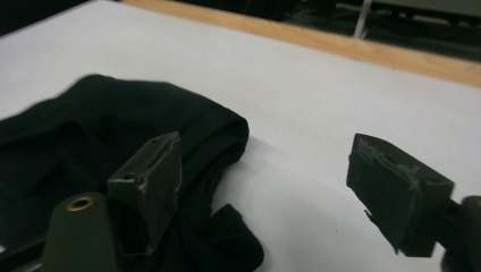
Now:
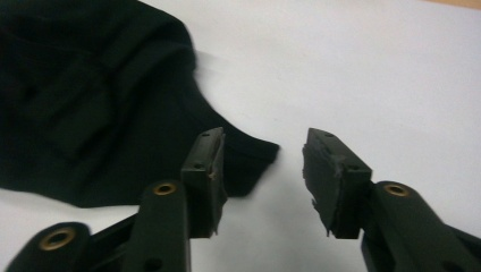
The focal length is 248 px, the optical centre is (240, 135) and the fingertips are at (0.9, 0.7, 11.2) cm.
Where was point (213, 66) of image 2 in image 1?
[268, 157]
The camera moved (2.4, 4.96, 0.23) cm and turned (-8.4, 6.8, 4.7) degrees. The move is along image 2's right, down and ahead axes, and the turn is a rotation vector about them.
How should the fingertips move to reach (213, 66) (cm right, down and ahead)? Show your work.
In image 1: (268, 157)
Lens distortion: small
With the camera's turn undone = (268, 157) rotated by (8.4, -6.8, -4.7) degrees = (239, 119)
Shift in y = 119 − 66 = 53 px
Pixels from centre = 119 − 135 = -16 px
Depth = (focal length × move down − pixels from centre × move ahead) / shift = (248 × 4.96 − (-16) × 0.23) / 53 = (1230.08 − (-3.68)) / 53 = 1233.76 / 53 = 23.3 cm
Right of the camera = (x − centre x) × depth / focal length = (213 − 240) × 23.3 / 248 = -2.5 cm
Down from the camera = (y − centre y) × depth / focal length = (66 − 135) × 23.3 / 248 = -6.5 cm
Offset = (right, down, depth) − fingertips = (-2.5, -6.5, 23.3) − (0.9, 0.7, 11.2) = (-3.4, -7.2, 12.1) cm
Would the fingertips close on that exact spot? no
